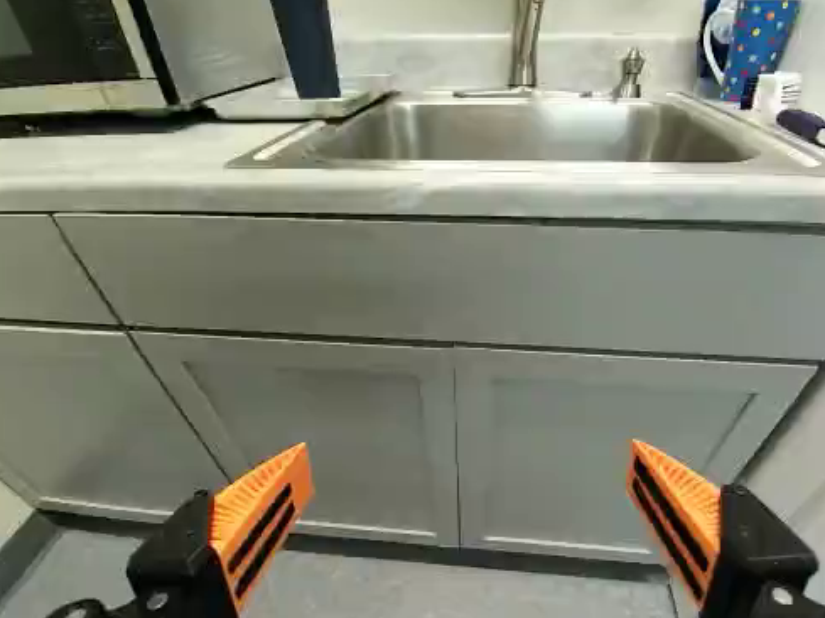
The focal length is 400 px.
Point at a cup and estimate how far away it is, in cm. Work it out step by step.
Location: (304, 36)
Opposite edges: (280, 40), (332, 32)
Apparent span = sqrt((332 - 280)^2 + (40 - 32)^2) = 53 px
Real span: about 8.0 cm
Depth = focal length * real span / apparent span = 400 * 8.0 / 53 = 60.4 cm
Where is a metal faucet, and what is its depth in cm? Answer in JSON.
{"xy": [532, 10], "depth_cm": 63.9}
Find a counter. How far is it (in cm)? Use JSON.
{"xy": [503, 191], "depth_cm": 38.5}
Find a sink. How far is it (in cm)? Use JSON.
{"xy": [535, 132], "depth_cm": 75.4}
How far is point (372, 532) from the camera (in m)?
0.885
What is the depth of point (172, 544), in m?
0.112
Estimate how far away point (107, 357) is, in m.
0.584
